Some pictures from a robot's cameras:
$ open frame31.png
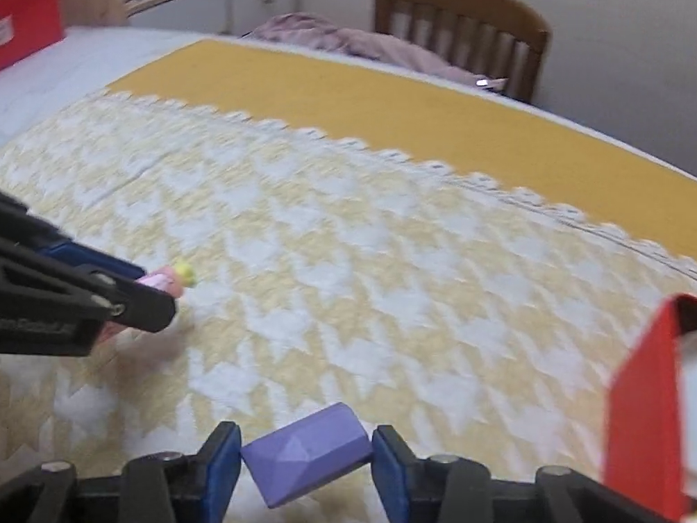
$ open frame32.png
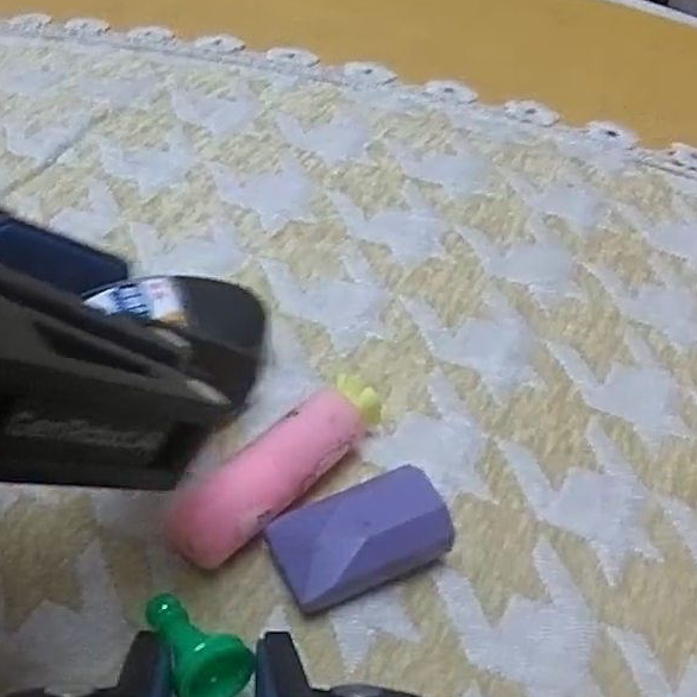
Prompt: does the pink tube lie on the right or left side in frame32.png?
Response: left

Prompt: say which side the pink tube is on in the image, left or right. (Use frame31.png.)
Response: left

